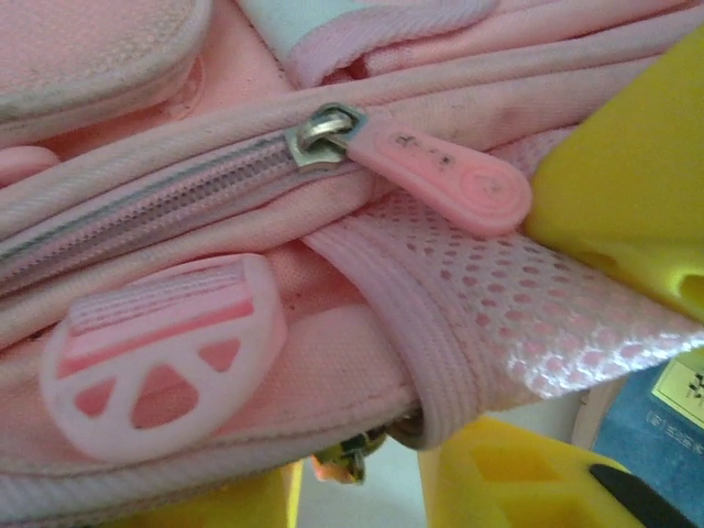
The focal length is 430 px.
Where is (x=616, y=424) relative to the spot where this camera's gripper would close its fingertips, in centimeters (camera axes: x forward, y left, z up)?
(7.8, -10.4, -3.0)

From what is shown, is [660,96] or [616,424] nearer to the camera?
[660,96]

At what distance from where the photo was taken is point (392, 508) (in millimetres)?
163

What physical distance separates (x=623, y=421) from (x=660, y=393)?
0.83 inches

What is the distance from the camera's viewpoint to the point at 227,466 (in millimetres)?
58

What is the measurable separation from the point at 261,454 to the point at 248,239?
0.034 meters

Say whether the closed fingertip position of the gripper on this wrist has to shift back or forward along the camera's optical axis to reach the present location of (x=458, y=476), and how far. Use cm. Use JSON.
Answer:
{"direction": "back", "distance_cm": 3.2}

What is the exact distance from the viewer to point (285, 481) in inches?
2.88

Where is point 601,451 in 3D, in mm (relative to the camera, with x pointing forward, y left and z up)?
(170, -99, -75)

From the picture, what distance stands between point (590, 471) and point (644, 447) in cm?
14.7

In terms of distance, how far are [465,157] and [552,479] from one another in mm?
50

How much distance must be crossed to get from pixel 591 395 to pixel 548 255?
0.152m

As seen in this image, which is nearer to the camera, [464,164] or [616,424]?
[464,164]

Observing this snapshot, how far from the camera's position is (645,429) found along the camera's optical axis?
0.574 feet

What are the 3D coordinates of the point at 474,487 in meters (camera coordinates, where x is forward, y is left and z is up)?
(0.059, -0.017, -0.031)

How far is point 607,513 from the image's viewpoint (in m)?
0.053

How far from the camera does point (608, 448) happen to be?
0.171 m

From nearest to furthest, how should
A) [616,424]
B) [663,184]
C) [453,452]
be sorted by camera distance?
[663,184], [453,452], [616,424]

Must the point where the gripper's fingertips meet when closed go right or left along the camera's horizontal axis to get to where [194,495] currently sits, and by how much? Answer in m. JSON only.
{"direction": "left", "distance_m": 0.023}

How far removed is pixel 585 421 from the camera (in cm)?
17.8

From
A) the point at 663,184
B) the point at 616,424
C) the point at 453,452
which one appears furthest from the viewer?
the point at 616,424

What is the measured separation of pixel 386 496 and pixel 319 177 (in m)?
0.137

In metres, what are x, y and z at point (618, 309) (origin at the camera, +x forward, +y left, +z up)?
(0.058, -0.036, -0.006)

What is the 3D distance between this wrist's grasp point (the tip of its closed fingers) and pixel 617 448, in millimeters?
137

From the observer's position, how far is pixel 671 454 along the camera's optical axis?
177mm

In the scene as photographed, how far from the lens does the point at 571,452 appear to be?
68mm

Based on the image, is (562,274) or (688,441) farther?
(688,441)
